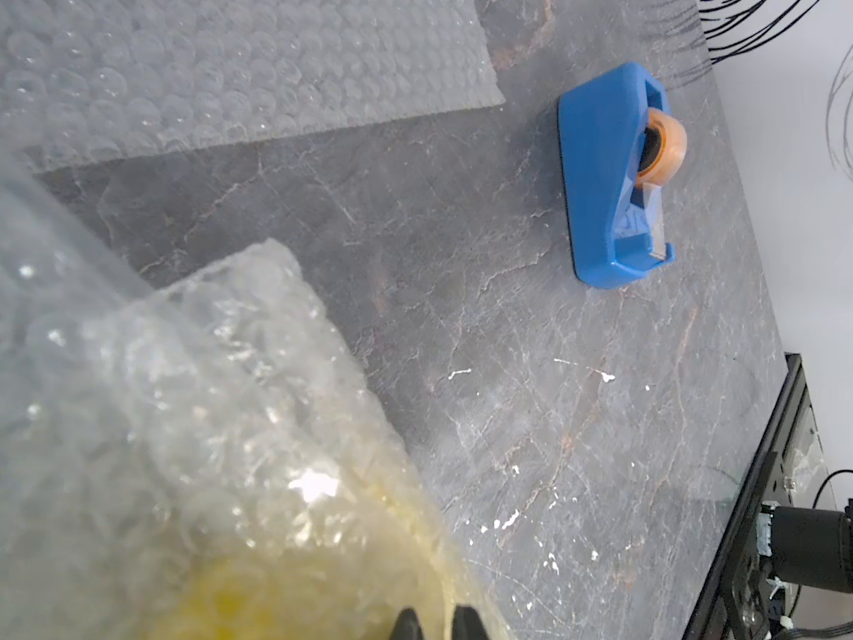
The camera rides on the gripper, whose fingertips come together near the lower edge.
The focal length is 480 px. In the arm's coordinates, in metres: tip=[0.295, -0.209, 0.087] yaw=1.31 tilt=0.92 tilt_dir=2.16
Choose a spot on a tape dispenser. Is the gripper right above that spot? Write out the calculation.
Tape dispenser: pixel (608, 172)
Going straight down, the gripper lands at: (270, 553)
Error right in the image ≈ 0.184 m
Error up in the image ≈ 0.182 m
Image right, in the arm's axes = (cos(yaw), sin(yaw)) = (cos(1.31), sin(1.31)) = (0.258, 0.966)
Image up, in the arm's axes = (-sin(yaw), cos(yaw)) = (-0.966, 0.258)
Move = error right * image right + error up * image up = 0.184 * (0.258, 0.966) + 0.182 * (-0.966, 0.258) = (-0.128, 0.225) m
New position = tip + move = (0.295, -0.209) + (-0.128, 0.225) = (0.167, 0.016) m
Distance to move = sqrt((-0.128)^2 + 0.225^2) = 0.259 m
Lined up (within 0.02 m)? 0.259 >= 0.02, so no
